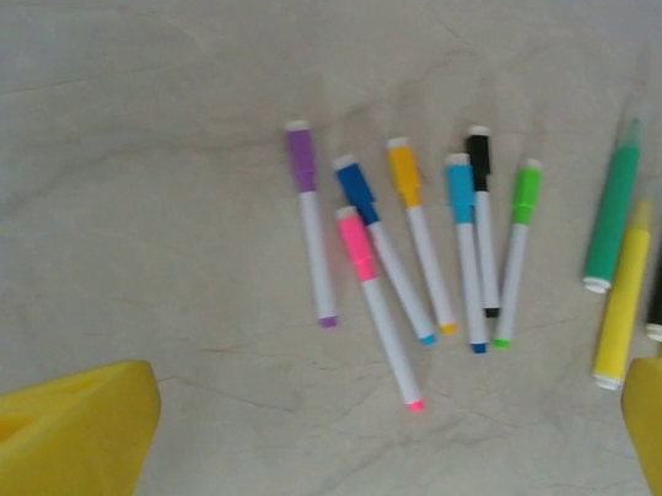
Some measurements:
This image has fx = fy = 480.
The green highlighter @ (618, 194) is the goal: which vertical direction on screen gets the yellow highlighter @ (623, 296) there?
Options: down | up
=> up
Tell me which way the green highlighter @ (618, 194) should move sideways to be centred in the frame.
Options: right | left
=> left
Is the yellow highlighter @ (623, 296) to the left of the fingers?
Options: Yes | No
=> No
